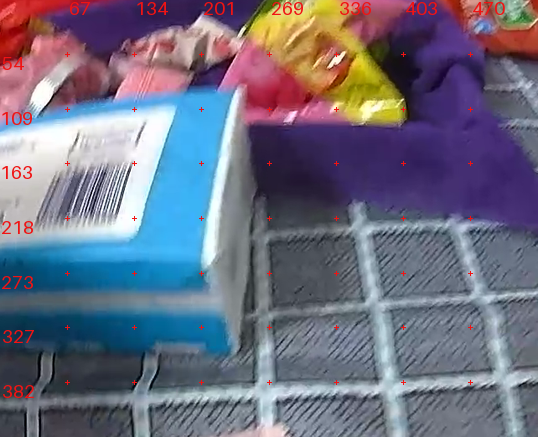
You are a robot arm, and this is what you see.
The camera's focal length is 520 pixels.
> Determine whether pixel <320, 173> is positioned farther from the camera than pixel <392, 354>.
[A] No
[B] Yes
B
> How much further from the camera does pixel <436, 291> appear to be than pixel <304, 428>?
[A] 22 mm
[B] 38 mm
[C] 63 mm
B
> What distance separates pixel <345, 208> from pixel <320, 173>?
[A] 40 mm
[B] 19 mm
B
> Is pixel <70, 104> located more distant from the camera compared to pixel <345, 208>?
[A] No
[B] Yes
B
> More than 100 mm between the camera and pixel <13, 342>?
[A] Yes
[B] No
A
